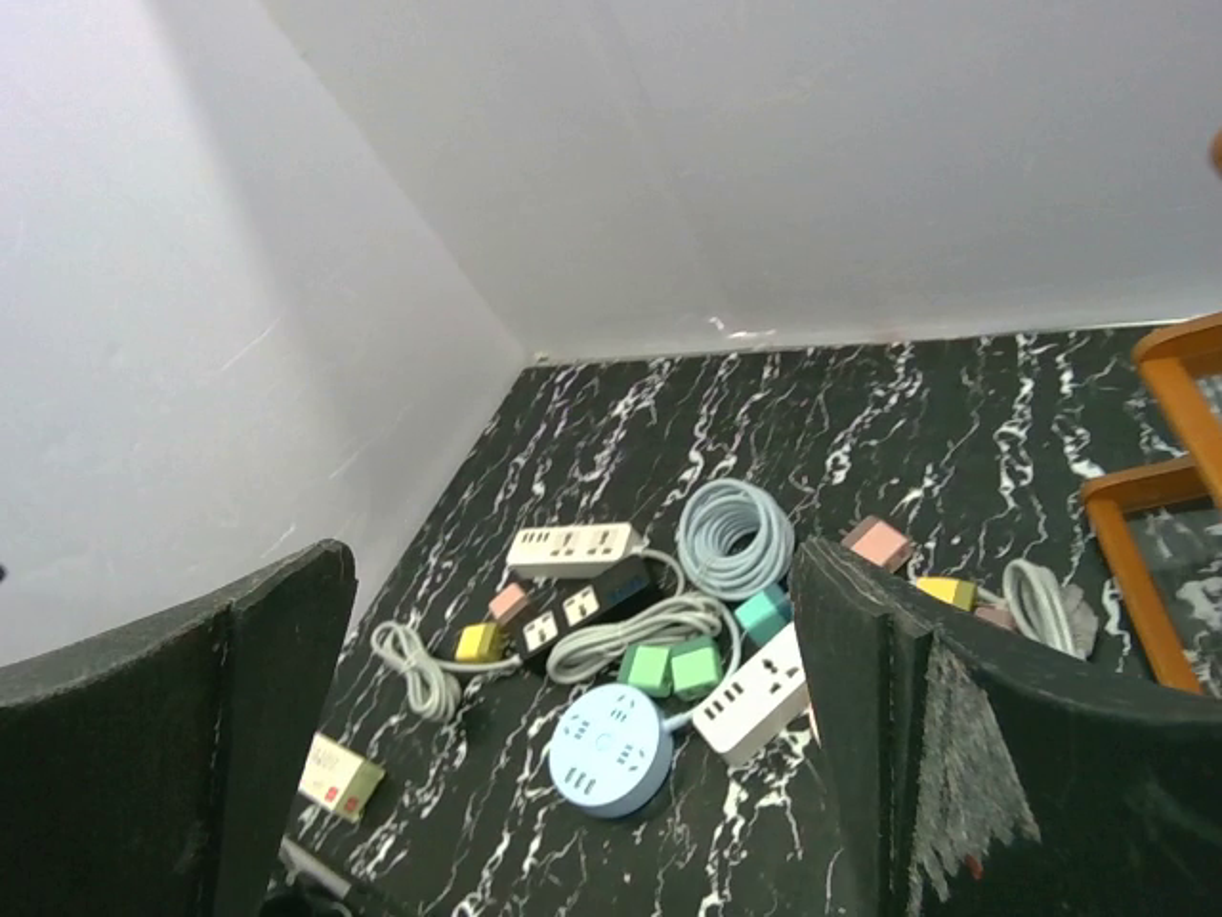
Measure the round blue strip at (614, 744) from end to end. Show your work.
Actual span ~ 10.9 cm
Endpoints: (585, 813), (638, 690)
Span in pixels = sqrt((638 - 585)**2 + (813 - 690)**2) = 134 px
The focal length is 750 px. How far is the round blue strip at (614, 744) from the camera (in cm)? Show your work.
Distance from the camera = focal length * actual span / span in pixels = 750 * 10.9 / 134 = 61.0 cm
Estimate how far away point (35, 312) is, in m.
0.719
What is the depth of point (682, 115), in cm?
77.3
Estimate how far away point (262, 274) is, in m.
0.889
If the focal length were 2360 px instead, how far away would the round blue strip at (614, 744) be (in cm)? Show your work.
Distance from the camera = focal length * actual span / span in pixels = 2360 * 10.9 / 134 = 192.0 cm
